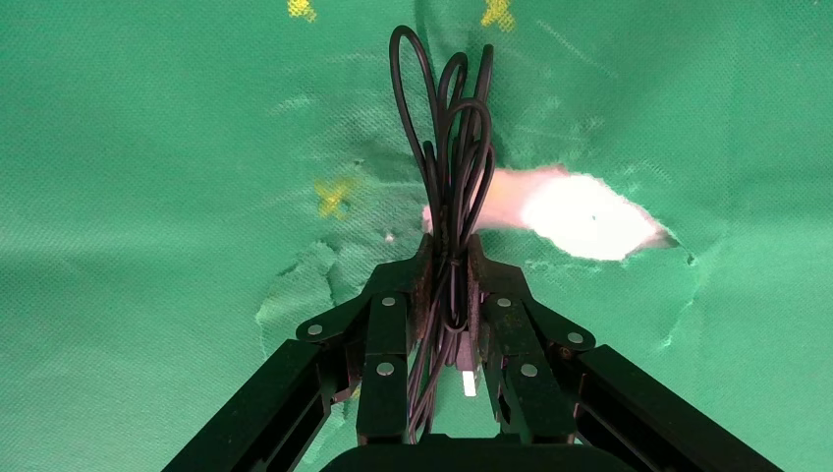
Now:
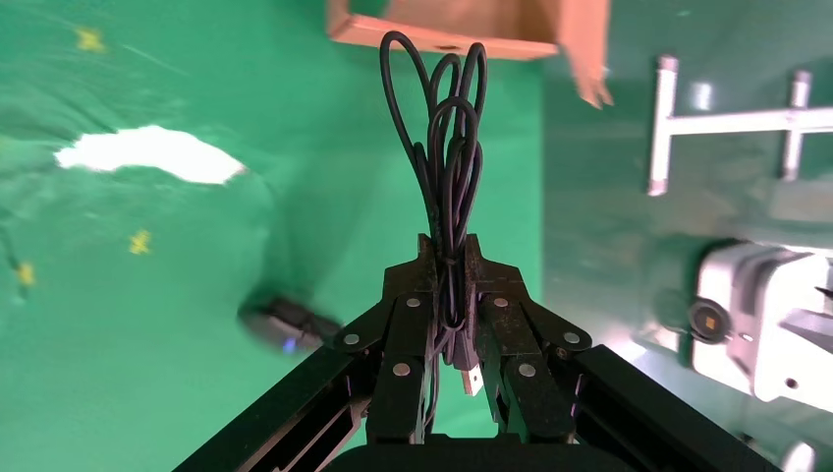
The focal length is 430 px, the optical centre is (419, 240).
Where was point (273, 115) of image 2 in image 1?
[733, 145]
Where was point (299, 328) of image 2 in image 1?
out of view
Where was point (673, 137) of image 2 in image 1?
out of view
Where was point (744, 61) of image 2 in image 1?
out of view
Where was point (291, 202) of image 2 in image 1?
[722, 297]
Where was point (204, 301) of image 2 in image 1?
hidden
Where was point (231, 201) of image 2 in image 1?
[630, 290]
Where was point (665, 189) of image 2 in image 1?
out of view
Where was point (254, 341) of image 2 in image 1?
out of view
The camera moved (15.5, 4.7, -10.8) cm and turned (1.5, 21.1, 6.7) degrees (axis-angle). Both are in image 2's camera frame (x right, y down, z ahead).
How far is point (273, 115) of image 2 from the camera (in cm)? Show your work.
In image 1: (733, 145)
Lens distortion: small
Without the rotation = (733, 145) rotated by (-1.5, -21.1, -6.7) degrees = (524, 149)
Parallax in x = 524 − 273 = 251 px
Pixels from centre = 524 − 419 = 105 px
Depth = (focal length × move right − pixels from centre × move ahead) ÷ parallax = (430 × 15.5 − 105 × (-10.8)) ÷ 251 = (6665 − (-1134)) ÷ 251 = 7799 ÷ 251 = 31.1 cm
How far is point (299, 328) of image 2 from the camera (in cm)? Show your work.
In image 1: out of view, so can't triangulate
Depth by eye ≈ 32.6 cm
